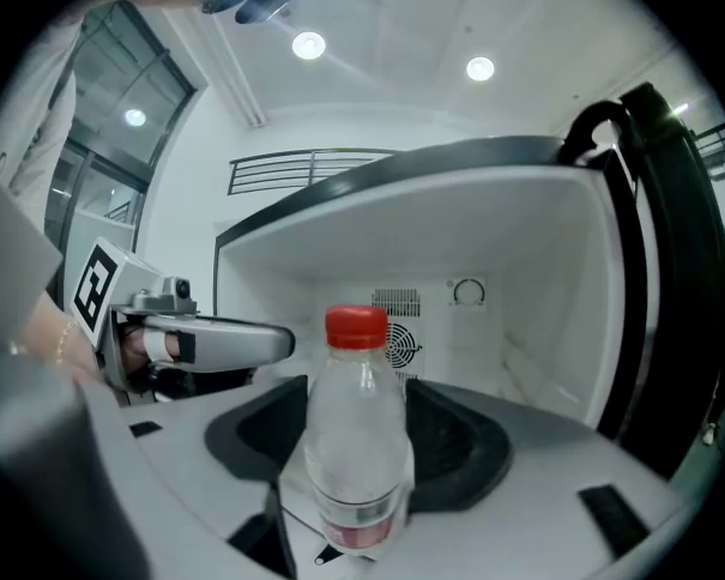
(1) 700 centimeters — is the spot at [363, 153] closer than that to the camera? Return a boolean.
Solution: True
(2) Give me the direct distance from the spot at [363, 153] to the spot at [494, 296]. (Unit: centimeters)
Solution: 360.8 centimeters
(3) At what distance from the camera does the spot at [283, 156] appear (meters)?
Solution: 2.722 meters
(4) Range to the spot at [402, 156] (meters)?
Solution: 0.097 meters
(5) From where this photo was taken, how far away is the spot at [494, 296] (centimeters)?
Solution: 23.6 centimeters
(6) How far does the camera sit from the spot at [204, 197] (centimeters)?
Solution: 216.2 centimeters
